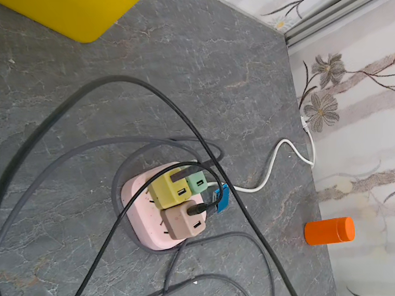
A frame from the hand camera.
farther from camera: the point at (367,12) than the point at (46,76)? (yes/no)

Yes

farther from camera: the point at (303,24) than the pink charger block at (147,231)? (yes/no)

Yes

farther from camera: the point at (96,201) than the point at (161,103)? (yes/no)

No

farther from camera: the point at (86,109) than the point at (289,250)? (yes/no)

No

